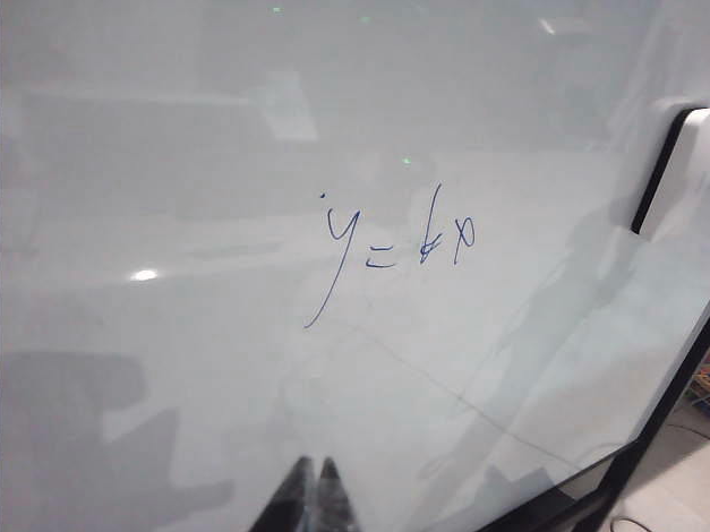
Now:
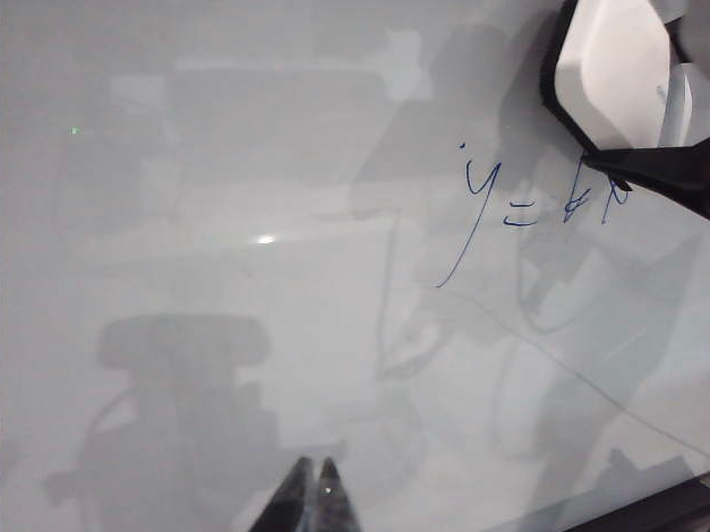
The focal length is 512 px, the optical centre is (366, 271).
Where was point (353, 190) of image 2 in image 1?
[221, 237]
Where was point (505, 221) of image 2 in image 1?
[367, 263]
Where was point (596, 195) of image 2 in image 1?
[448, 238]
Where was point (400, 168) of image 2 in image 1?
[265, 216]
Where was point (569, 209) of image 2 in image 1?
[424, 252]
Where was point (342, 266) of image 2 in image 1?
[212, 307]
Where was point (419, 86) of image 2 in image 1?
[279, 145]
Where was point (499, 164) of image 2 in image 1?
[359, 212]
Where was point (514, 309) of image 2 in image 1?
[382, 341]
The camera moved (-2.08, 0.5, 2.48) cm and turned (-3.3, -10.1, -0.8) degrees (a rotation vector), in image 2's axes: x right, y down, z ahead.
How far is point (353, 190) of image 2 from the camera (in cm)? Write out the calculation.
Same point in image 1: (221, 237)
Lens distortion: small
With the camera's turn undone = (221, 237) rotated by (3.3, 10.1, 0.8) degrees = (315, 207)
Parallax in x = 315 - 353 = -38 px
Pixels from centre = 315 - 366 = -51 px
Depth = (focal length * move right - pixels from centre * move ahead) / parallax = (512 * (-2.08) - (-51) * 2.48) / (-38) = (-1064.96 - (-126.48)) / (-38) = -938.48 / (-38) = 24.7 cm
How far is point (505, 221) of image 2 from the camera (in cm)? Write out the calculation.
Same point in image 1: (367, 263)
Lens distortion: small
With the camera's turn undone = (367, 263) rotated by (3.3, 10.1, 0.8) degrees = (459, 234)
Parallax in x = 459 - 505 = -46 px
Pixels from centre = 459 - 366 = 93 px
Depth = (focal length * move right - pixels from centre * move ahead) / parallax = (512 * (-2.08) - 93 * 2.48) / (-46) = (-1064.96 - 230.64) / (-46) = -1295.6 / (-46) = 28.2 cm
